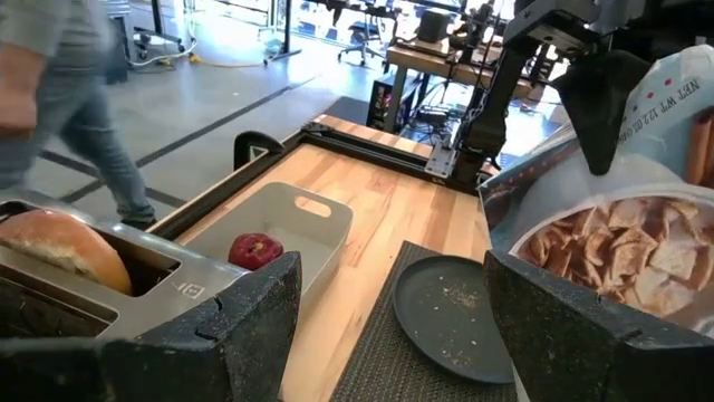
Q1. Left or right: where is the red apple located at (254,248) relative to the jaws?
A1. Left.

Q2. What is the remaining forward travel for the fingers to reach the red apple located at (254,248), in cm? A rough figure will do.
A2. 27 centimeters.

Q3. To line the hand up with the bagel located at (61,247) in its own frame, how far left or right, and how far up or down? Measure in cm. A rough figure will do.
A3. Left by 18 centimeters and down by 4 centimeters.

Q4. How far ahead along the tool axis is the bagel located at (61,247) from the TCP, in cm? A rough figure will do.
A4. 9 centimeters.

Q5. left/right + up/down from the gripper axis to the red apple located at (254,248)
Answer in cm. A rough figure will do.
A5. Left by 13 centimeters and down by 13 centimeters.

